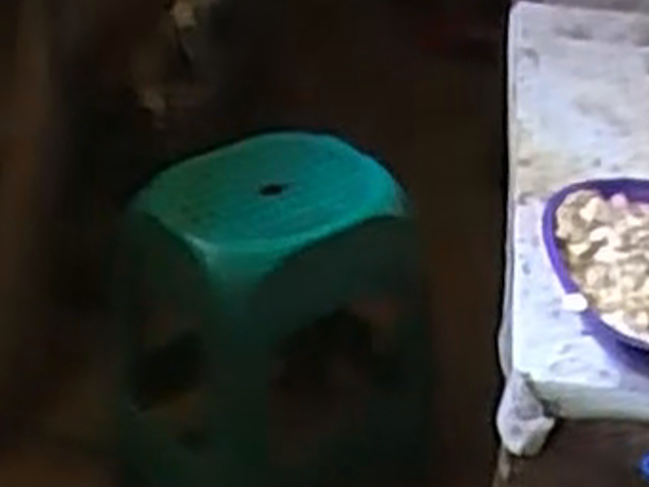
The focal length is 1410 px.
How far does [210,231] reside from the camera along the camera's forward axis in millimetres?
1695

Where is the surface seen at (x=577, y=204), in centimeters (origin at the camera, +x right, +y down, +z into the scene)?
(28.6, -4.4, 158.4)

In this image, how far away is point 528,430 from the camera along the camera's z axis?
146.2 cm

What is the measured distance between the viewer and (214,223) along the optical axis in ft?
5.70

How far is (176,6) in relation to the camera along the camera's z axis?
2857 millimetres

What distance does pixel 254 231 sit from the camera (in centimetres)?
176.5

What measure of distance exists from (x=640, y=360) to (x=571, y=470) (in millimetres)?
146

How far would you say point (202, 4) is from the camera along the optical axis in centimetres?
286.5

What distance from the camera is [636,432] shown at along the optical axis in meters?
1.43

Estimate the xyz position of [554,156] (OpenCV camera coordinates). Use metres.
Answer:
(0.306, -0.115, 1.863)

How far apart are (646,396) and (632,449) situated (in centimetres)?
5.6

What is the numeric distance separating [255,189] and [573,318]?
491mm

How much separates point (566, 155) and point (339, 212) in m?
0.32

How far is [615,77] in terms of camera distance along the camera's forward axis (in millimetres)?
2085

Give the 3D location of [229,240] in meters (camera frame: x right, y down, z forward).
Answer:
(-0.114, -0.004, 1.714)

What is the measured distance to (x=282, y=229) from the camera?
1774 millimetres
